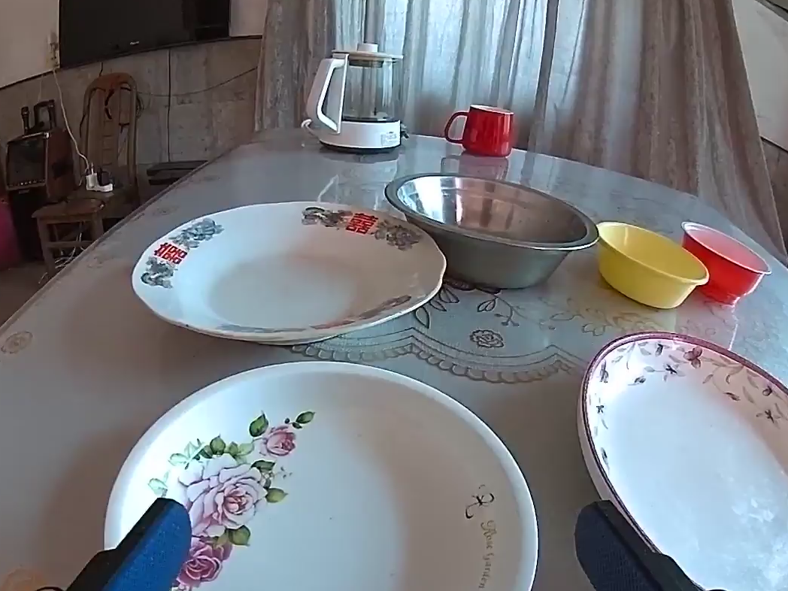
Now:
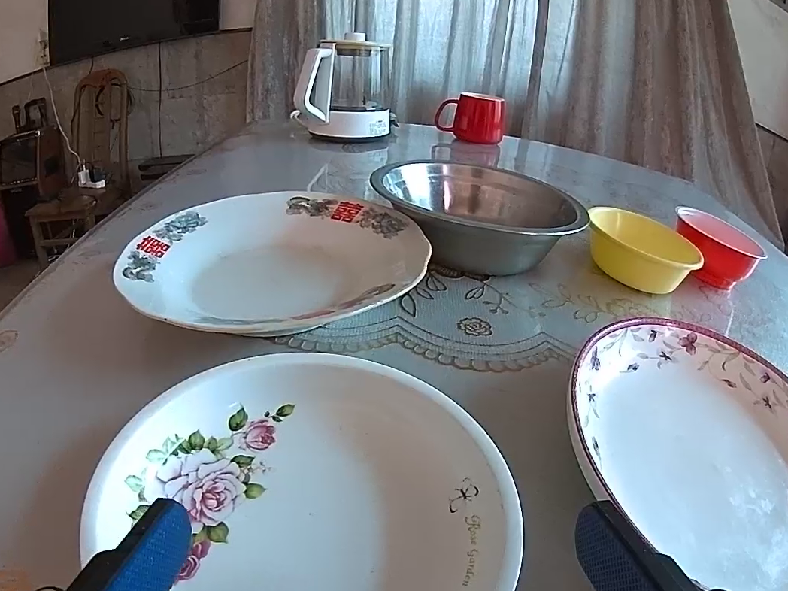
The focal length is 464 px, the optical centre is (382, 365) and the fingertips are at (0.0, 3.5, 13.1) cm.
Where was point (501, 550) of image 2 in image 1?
[516, 554]
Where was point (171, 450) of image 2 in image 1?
[193, 454]
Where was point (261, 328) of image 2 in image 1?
[279, 336]
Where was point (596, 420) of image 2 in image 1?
[605, 431]
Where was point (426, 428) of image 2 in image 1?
[443, 436]
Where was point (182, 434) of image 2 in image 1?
[203, 439]
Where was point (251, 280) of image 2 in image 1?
[268, 289]
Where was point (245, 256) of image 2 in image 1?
[261, 264]
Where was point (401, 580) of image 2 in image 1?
[420, 582]
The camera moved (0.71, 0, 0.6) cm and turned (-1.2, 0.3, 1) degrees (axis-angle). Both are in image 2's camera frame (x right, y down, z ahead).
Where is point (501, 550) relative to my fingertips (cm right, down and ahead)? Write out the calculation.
Match in image 1: (516, 554)
Lens distortion: too large to triangulate
Estimated depth ~ 13.8 cm
Right of the camera ~ 3.8 cm
Down from the camera ~ 6.0 cm
From the fingertips = (right, down, depth) - fingertips = (3.8, 6.0, 13.8) - (0.0, 3.5, 13.1) = (3.8, 2.5, 0.7) cm
Between the fingers? no
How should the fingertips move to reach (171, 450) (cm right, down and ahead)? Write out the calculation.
Match in image 1: (193, 454)
Lens distortion: too large to triangulate
Estimated depth ~ 17.4 cm
Right of the camera ~ -8.6 cm
Down from the camera ~ 3.5 cm
From the fingertips = (right, down, depth) - fingertips = (-8.6, 3.5, 17.4) - (0.0, 3.5, 13.1) = (-8.6, 0.0, 4.3) cm
Between the fingers? no
